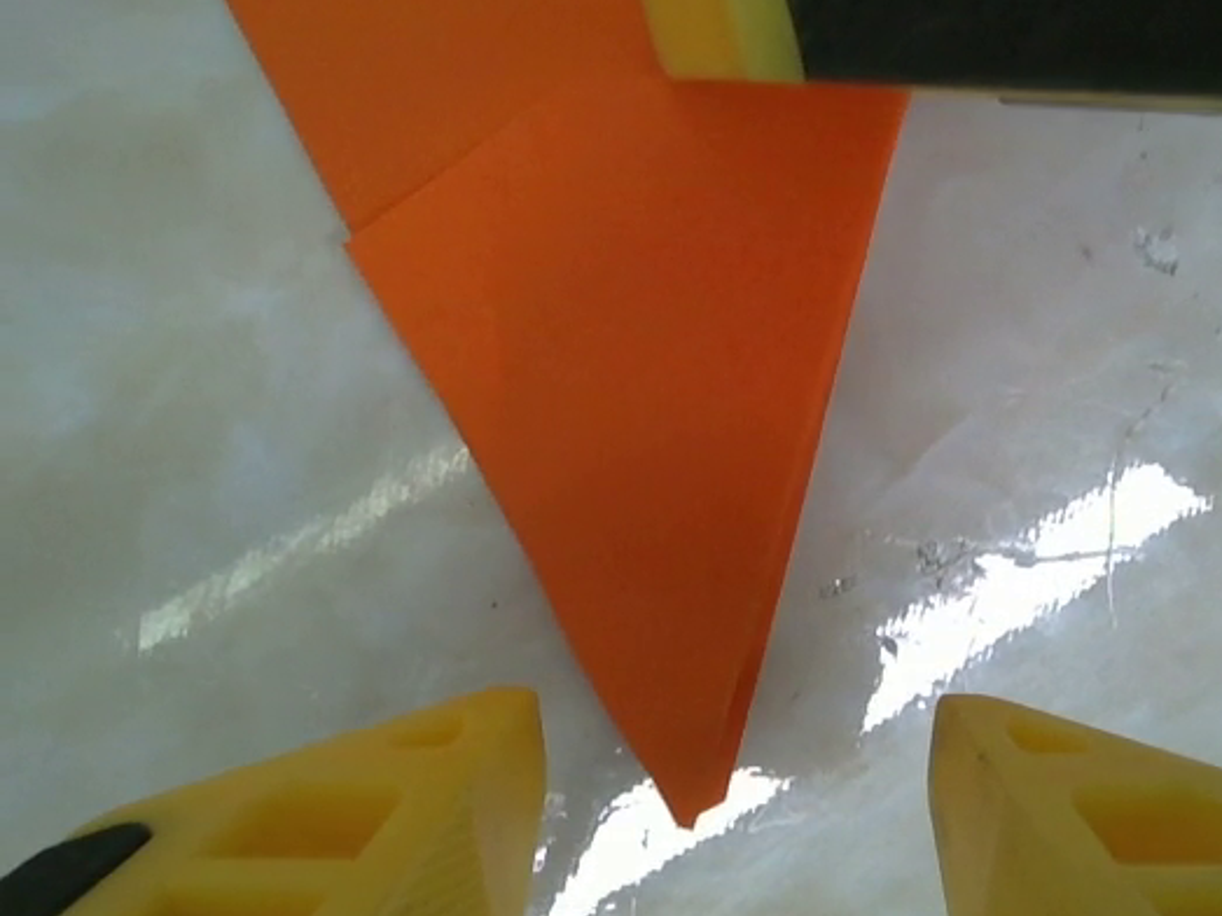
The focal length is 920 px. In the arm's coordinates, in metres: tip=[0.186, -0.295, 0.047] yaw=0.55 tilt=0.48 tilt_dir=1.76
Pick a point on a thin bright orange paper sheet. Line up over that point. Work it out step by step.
Thin bright orange paper sheet: pixel (611, 253)
Spot straight below the gripper: (694, 641)
Error right in the picture ≈ -0.011 m
Error up in the picture ≈ 0.054 m
Picture right, in the arm's axes = (cos(yaw), sin(yaw)) = (cos(0.55), sin(0.55)) = (0.853, 0.523)
Picture up, in the arm's axes = (-sin(yaw), cos(yaw)) = (-0.523, 0.853)
Move = error right × picture right + error up × picture up = -0.011 × (0.853, 0.523) + 0.054 × (-0.523, 0.853) = (-0.038, 0.040) m
Target = tip + move = (0.186, -0.295) + (-0.038, 0.040) = (0.148, -0.255) m
Length of the move = √((-0.038)² + 0.040²) = 0.055 m
Lined up already (within 0.02 m)? 0.055 ≥ 0.02, so no
